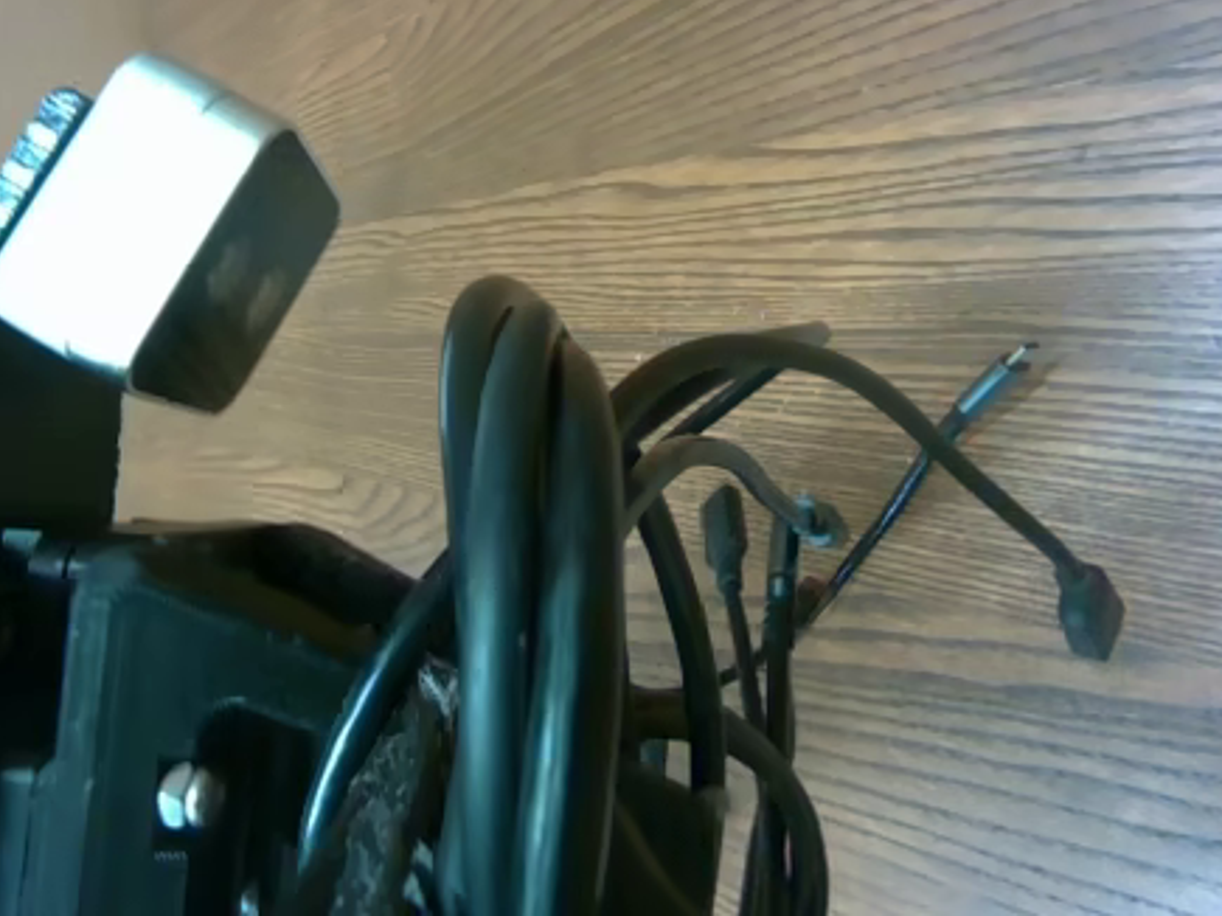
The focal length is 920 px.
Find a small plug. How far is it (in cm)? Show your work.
Location: (1094, 608)
Endpoints: (1092, 566), (1092, 658)
Span in pixels = 658 - 566 = 92 px
Real span ~ 2.7 cm
Distance from the camera = focal length * real span / span in pixels = 920 * 2.7 / 92 = 27.0 cm
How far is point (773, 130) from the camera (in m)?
0.35
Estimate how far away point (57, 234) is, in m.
0.12
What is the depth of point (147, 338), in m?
0.12
